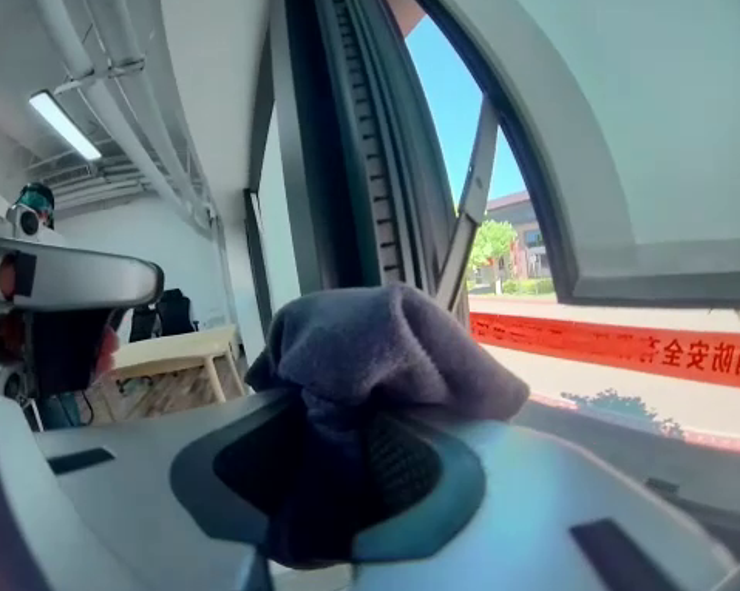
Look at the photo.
Prompt: Between the cloth @ (379, 338) and pixel (419, 77), what's closest to the camera?
Response: cloth @ (379, 338)

Prompt: Tell me how far it is between the cloth @ (379, 338) and pixel (430, 306). (in centimeters)
Response: 2.4

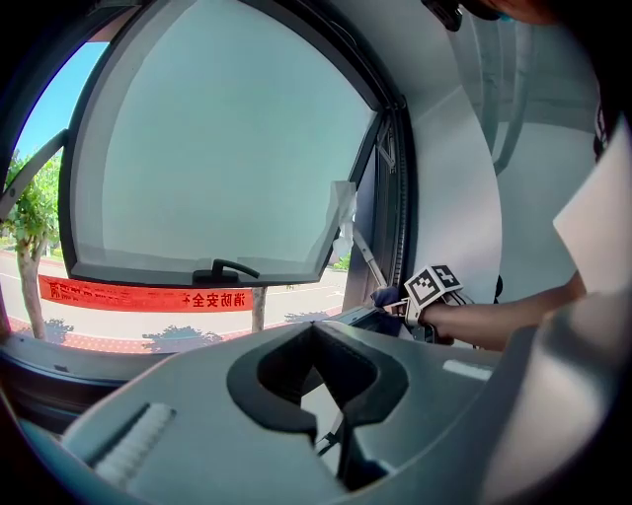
Prompt: Between the cloth @ (387, 295) and pixel (412, 149), what's closest to the camera?
Response: cloth @ (387, 295)

Prompt: Tell me how far it is between pixel (281, 292) and the cloth @ (387, 295). (in centimeters)
Response: 363.6

